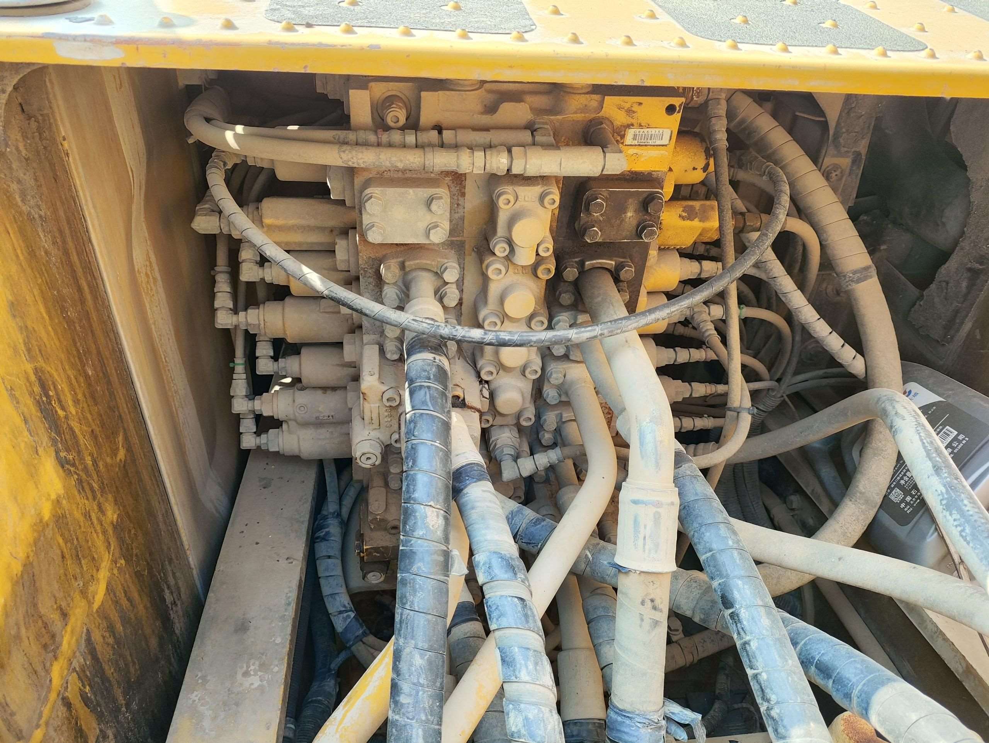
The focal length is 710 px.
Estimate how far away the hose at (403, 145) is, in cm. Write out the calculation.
Edges: (183, 117), (626, 159)
Physical size ~ 37.1 cm
Apparent size = sqrt((626 - 183)**2 + (159 - 117)**2) = 445 px
Depth = focal length * physical size / apparent size = 710 * 37.1 / 445 = 59.2 cm
